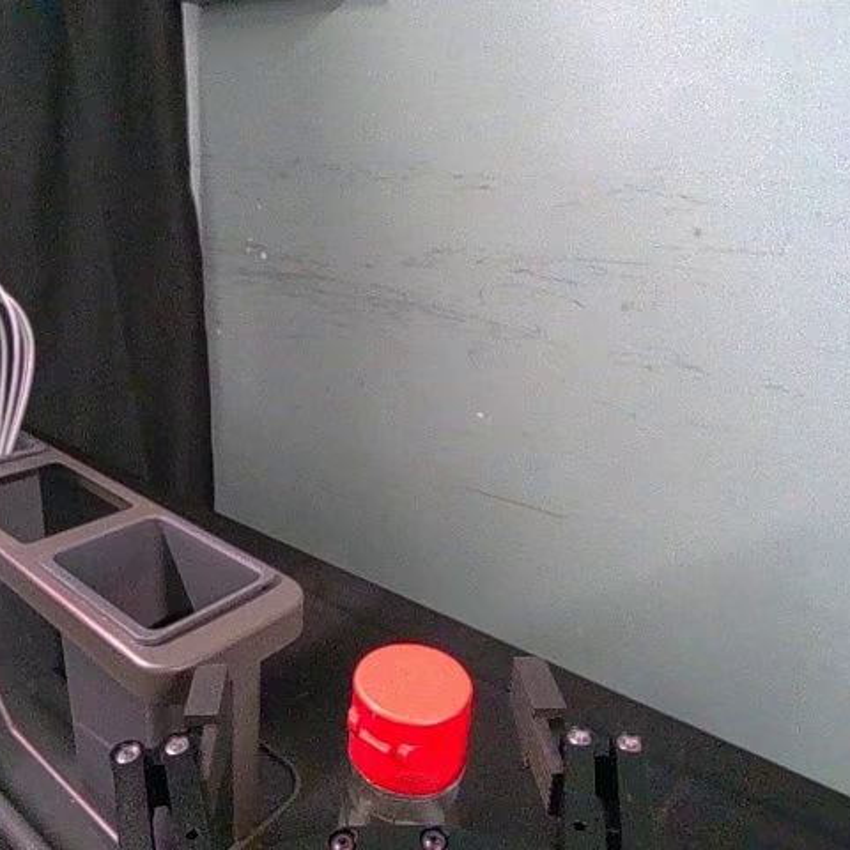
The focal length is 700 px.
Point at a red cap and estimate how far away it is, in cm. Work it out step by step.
Location: (413, 695)
Opposite edges: (402, 792), (416, 645)
Size in the image = √((416 - 402)² + (792 - 645)²) = 148 px
Actual size ≈ 3.4 cm
Depth = focal length × actual size / size in the image = 700 × 3.4 / 148 = 16.1 cm
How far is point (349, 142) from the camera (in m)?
0.777
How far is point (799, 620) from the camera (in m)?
0.616
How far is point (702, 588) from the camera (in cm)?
66.1
